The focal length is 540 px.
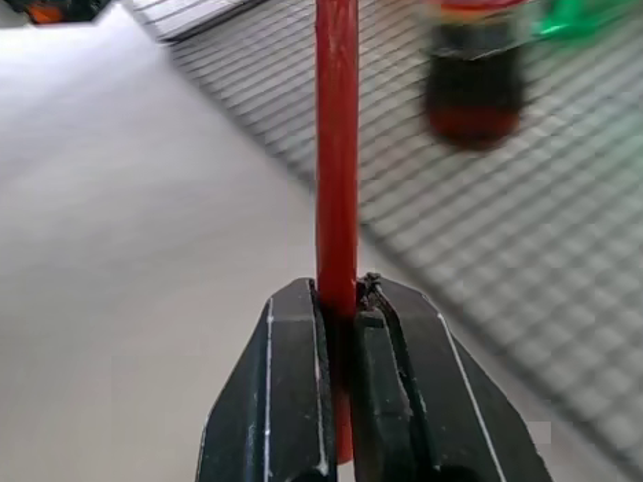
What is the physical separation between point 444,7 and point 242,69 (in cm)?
16.1

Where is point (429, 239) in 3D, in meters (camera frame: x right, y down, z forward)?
(0.048, -0.001, 0.250)

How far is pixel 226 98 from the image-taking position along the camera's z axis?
0.342 m

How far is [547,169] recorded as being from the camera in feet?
0.873

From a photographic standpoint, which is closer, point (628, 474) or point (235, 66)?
point (628, 474)

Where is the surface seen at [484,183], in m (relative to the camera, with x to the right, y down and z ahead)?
(0.078, -0.028, 0.267)

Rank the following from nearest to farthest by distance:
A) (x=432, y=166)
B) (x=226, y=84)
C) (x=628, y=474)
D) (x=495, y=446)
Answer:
(x=495, y=446)
(x=628, y=474)
(x=432, y=166)
(x=226, y=84)

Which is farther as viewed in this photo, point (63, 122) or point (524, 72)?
point (63, 122)

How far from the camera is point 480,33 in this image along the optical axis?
0.239m

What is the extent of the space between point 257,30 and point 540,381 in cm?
30.0

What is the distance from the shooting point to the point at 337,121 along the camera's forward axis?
0.078m

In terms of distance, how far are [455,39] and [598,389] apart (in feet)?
0.508

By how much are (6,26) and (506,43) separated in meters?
0.219

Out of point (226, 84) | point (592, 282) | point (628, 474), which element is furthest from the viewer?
point (226, 84)

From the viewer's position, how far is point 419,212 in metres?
0.261

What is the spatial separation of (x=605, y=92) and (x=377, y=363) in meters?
0.281

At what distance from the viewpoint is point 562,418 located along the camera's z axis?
0.190 meters

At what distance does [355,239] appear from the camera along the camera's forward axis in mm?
84

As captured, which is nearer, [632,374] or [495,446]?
[495,446]

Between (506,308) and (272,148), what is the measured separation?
0.504ft

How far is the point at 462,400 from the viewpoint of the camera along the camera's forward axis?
6.6cm

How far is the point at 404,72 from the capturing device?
328 mm

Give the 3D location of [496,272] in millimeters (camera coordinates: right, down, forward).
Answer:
(73, 13, 233)
